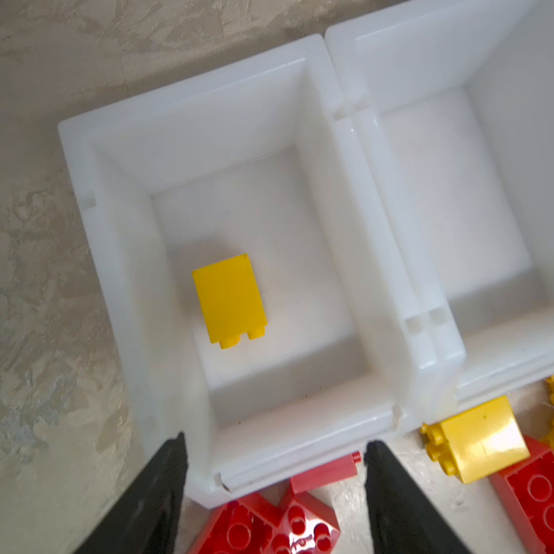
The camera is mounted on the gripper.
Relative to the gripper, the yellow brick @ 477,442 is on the right.
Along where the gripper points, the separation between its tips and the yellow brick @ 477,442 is 5.6 cm.
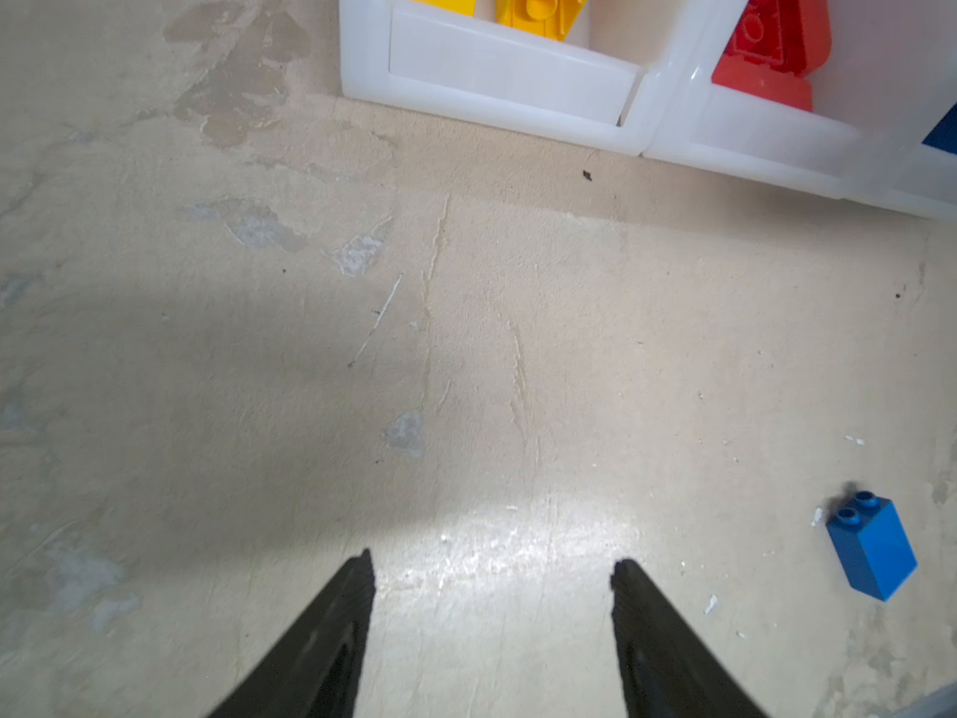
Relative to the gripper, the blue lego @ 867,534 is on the right.
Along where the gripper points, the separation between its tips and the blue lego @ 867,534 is 8.4 cm.
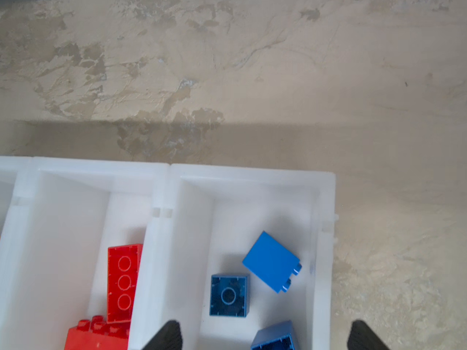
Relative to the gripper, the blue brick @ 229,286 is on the left.
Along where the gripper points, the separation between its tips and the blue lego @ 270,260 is 10.1 cm.
